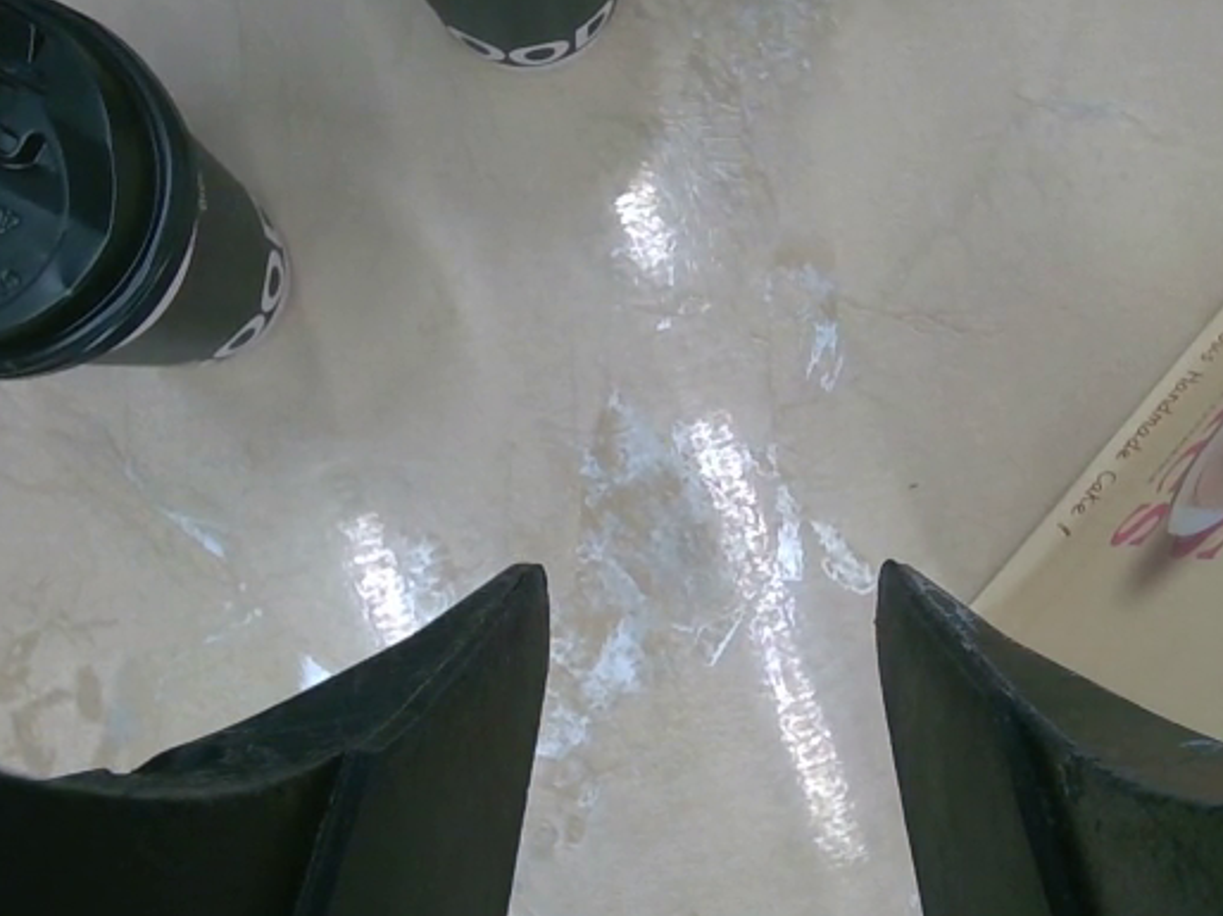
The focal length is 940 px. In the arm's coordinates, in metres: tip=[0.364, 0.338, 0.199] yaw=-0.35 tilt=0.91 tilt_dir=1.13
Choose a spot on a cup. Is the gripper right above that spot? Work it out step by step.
Cup: pixel (101, 241)
Going straight down, the gripper lands at: (658, 539)
Gap right in the image ≈ -0.127 m
Gap up in the image ≈ 0.069 m
Image right, in the arm's axes = (cos(yaw), sin(yaw)) = (cos(-0.35), sin(-0.35)) = (0.939, -0.343)
Image up, in the arm's axes = (-sin(yaw), cos(yaw)) = (0.343, 0.939)
Move = gap right × image right + gap up × image up = -0.127 × (0.939, -0.343) + 0.069 × (0.343, 0.939) = (-0.096, 0.108) m
New position = tip + move = (0.364, 0.338) + (-0.096, 0.108) = (0.268, 0.446) m
Length of the move = √((-0.096)² + 0.108²) = 0.144 m
Lined up (within 0.02 m)? 0.144 ≥ 0.02, so no
